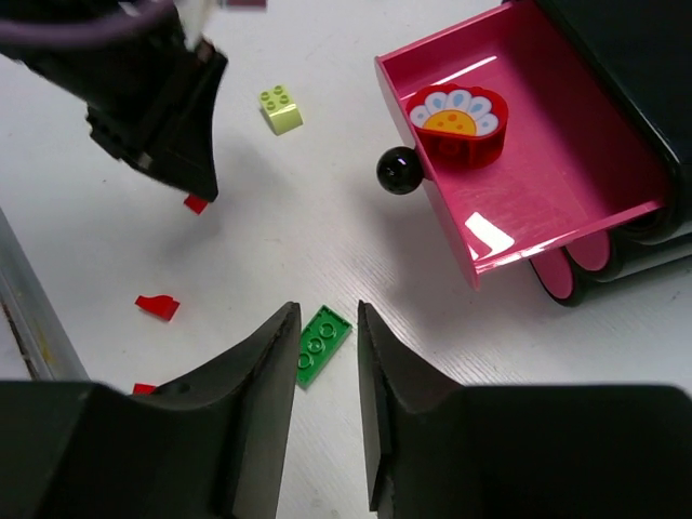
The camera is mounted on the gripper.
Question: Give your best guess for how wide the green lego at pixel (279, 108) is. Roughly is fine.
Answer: Approximately 3 cm.

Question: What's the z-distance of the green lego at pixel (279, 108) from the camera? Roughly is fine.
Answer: I'd estimate 45 cm.

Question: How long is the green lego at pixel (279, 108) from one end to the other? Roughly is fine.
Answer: Somewhere around 5 cm.

